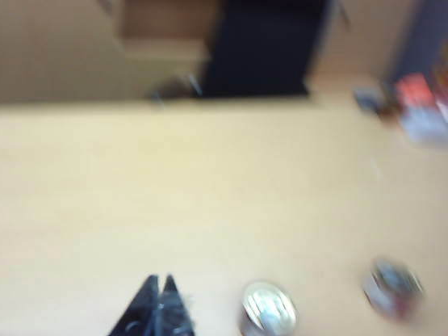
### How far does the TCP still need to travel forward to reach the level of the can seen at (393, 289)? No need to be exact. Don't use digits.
Two hundred thirty-five millimetres.

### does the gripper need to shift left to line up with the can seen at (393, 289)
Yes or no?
No.

